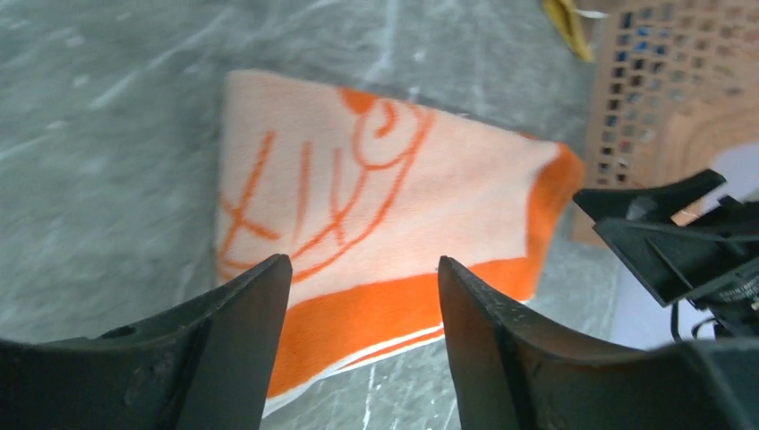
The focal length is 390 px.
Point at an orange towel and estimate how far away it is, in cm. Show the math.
Position in the image: (375, 184)
Endpoints: (358, 365), (410, 103)
Size in the image = sqrt((410 - 358)^2 + (365 - 103)^2) = 267 px
Physical size: about 19.1 cm
Distance = focal length * physical size / size in the image = 390 * 19.1 / 267 = 27.9 cm
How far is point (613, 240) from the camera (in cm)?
29.2
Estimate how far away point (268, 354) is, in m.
0.123
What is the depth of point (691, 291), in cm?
28.1
